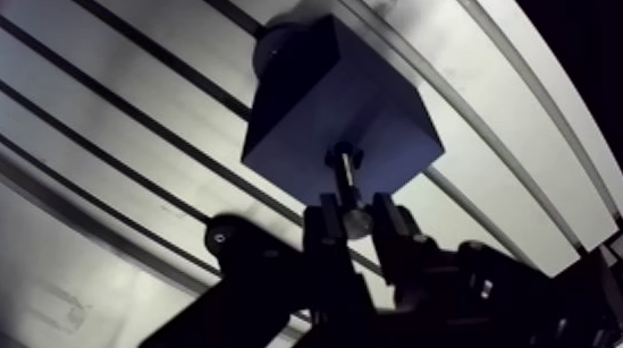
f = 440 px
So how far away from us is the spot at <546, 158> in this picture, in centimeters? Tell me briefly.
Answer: The spot at <546, 158> lies at roughly 30.3 centimeters from the camera.
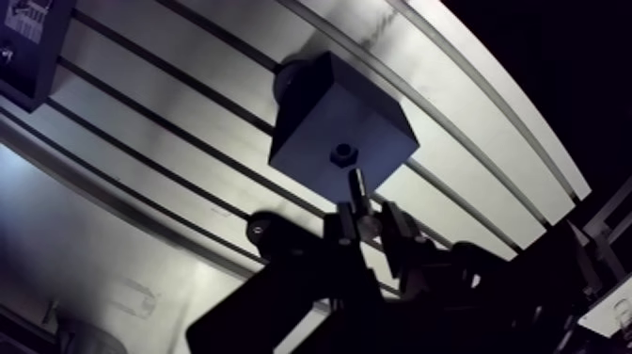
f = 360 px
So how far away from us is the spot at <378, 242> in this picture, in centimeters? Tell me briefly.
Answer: The spot at <378, 242> lies at roughly 39.6 centimeters from the camera.
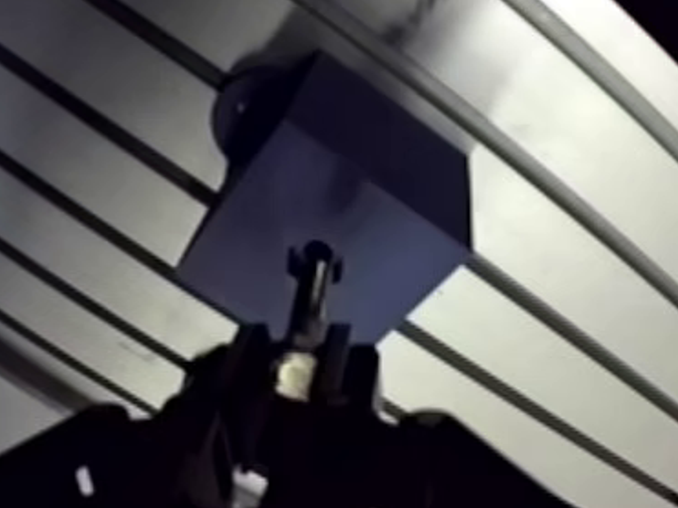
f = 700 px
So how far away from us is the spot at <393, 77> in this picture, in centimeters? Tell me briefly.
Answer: The spot at <393, 77> lies at roughly 26.6 centimeters from the camera.
